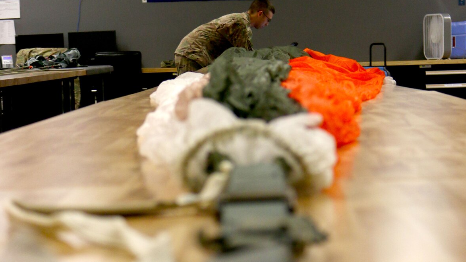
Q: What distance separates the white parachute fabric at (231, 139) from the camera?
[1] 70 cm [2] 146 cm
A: [2] 146 cm
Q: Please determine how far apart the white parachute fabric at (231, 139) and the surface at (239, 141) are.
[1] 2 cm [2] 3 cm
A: [1] 2 cm
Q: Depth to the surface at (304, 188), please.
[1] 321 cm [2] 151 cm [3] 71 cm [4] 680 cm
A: [2] 151 cm
